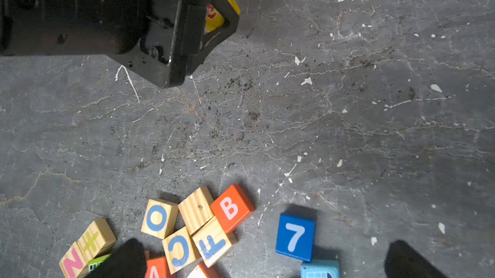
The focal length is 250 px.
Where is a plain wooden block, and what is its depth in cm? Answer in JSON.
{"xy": [194, 207], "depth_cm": 24.0}
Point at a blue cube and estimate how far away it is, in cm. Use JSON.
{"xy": [320, 272], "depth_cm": 19.0}
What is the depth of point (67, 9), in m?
0.104
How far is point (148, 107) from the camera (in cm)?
30.5
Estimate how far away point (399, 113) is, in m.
0.219
